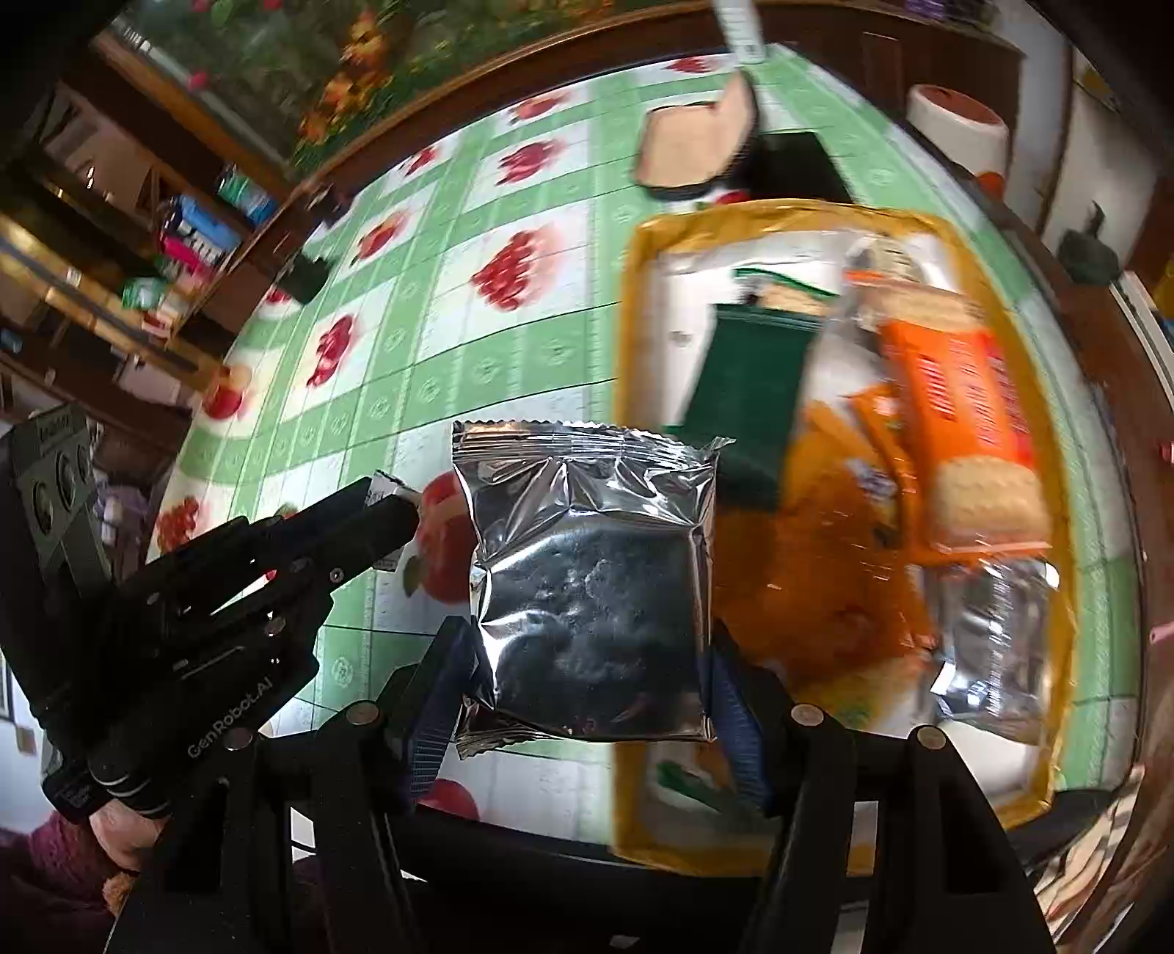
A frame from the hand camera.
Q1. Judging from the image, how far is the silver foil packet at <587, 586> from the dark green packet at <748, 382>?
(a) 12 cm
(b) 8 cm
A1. (a)

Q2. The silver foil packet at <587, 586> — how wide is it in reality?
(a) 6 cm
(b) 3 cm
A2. (a)

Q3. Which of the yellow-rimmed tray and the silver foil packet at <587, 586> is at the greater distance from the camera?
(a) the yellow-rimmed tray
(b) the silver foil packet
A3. (a)

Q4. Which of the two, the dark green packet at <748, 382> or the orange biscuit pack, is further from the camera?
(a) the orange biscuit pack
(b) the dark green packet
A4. (b)

